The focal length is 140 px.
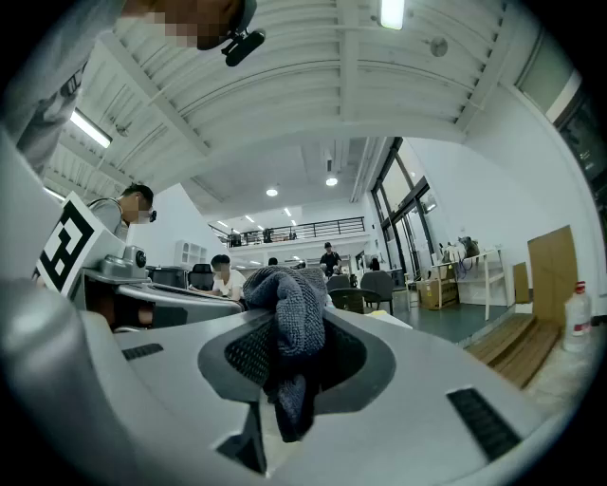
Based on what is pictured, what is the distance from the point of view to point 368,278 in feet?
5.883

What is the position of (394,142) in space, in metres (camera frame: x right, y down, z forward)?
(2.870, -2.997, 3.516)

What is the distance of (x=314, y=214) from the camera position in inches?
270.26

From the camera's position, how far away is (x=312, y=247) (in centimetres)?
641.9

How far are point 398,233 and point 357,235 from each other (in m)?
2.127

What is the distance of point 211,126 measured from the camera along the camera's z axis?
4.316 ft

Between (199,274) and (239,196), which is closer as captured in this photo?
(199,274)

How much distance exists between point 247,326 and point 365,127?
1993 millimetres

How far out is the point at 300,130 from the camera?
1.374 m

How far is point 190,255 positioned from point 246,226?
4.244 metres

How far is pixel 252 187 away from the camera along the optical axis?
617.5cm

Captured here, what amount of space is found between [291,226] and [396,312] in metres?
5.626

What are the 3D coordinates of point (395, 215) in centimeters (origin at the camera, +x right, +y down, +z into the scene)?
(313.5, -76.6, 430.6)

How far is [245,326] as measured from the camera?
6.8 cm

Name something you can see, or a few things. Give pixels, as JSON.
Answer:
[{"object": "cloth", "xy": [295, 305]}]

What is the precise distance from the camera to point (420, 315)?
66.06 inches

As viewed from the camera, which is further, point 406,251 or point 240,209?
point 240,209

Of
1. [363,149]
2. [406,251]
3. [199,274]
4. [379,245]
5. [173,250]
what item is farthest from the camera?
[379,245]
